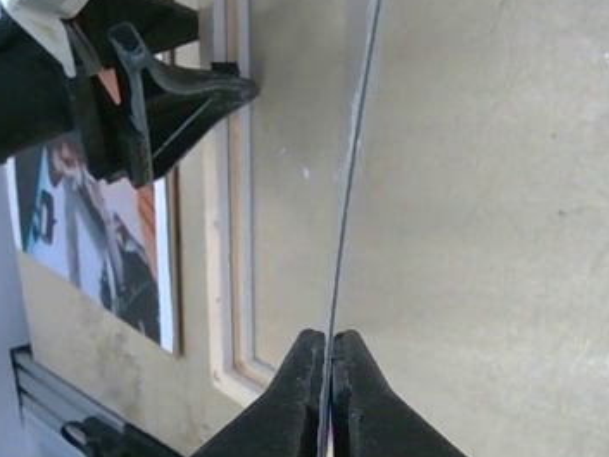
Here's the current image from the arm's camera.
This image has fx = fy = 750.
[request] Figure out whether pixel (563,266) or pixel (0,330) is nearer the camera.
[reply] pixel (563,266)
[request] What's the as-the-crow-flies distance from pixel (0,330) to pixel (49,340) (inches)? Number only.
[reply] 4.3
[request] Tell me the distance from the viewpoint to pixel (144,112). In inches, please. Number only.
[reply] 13.3
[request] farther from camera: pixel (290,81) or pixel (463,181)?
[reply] pixel (290,81)
